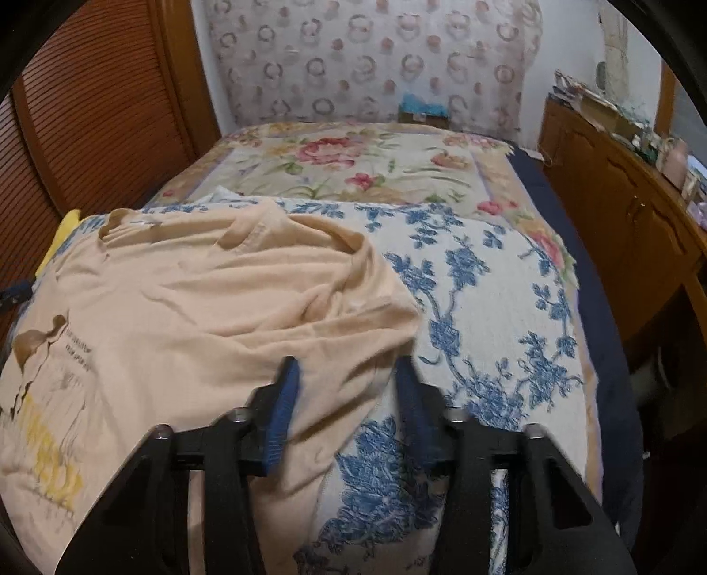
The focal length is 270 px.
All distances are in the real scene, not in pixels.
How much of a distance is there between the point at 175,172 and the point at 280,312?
4.080ft

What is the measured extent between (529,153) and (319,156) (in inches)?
61.03

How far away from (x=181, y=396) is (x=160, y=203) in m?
0.861

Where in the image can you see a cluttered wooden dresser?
(619, 199)

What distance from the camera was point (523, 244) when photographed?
173 millimetres

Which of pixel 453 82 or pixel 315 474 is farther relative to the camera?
pixel 453 82

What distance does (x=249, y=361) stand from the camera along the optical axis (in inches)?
4.83

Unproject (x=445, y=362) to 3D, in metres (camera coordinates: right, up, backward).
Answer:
(0.049, -0.034, -0.127)

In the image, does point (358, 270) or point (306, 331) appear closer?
point (306, 331)

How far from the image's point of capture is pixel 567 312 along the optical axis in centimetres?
13.3

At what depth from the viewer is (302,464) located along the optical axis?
9.7cm

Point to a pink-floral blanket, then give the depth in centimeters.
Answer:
(363,168), 81.2 centimeters

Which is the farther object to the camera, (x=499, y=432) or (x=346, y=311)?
(x=346, y=311)

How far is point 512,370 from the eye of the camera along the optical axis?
0.389 ft

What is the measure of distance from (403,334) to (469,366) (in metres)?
0.040

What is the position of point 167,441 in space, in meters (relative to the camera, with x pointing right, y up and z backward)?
(-0.054, -0.044, -0.060)

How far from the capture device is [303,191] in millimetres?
734

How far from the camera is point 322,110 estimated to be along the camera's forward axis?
162.6cm

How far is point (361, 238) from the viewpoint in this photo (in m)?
0.164

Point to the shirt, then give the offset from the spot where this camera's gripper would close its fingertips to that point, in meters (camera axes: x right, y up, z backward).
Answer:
[199, 310], offset (-0.093, 0.026, -0.024)
